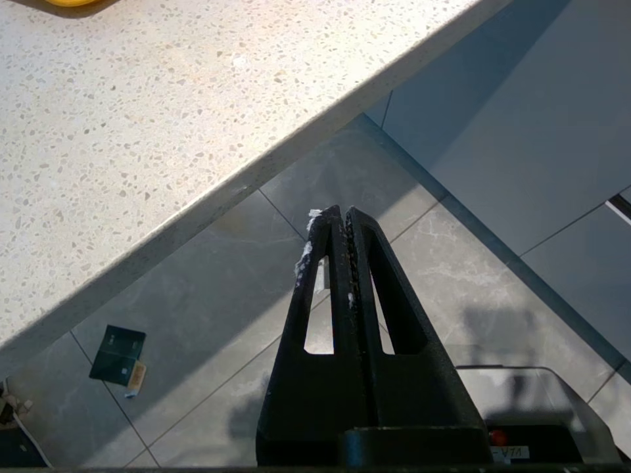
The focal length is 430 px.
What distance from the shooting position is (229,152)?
0.270 m

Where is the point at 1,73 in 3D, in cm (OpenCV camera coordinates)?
(-21.2, -11.0, 28.4)

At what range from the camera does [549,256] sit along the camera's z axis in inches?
37.58

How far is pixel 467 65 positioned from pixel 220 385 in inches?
33.61

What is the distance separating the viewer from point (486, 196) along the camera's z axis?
995 millimetres

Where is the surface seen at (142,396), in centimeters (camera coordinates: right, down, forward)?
(-40.3, 37.2, 98.5)

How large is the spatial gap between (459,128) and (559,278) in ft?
1.344

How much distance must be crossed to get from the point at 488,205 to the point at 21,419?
3.887ft

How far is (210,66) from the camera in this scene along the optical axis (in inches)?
11.53

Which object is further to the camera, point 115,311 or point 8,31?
point 115,311

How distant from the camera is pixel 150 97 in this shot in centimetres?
28.2

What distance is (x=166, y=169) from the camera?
10.41 inches

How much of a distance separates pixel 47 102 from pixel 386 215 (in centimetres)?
96.9

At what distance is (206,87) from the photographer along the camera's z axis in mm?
287

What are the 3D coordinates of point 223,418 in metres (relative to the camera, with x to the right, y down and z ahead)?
(-0.210, 0.417, 0.974)

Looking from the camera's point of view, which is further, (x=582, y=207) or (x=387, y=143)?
(x=387, y=143)

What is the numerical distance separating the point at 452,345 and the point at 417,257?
0.236m

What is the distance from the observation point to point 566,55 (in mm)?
629

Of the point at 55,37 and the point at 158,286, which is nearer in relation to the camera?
the point at 55,37

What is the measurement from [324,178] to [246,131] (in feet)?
3.071

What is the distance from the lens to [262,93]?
28.7 cm

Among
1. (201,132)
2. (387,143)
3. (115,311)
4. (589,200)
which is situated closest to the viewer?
(201,132)

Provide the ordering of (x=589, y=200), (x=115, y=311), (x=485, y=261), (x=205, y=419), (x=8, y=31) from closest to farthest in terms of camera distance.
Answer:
(x=8, y=31) < (x=589, y=200) < (x=205, y=419) < (x=115, y=311) < (x=485, y=261)
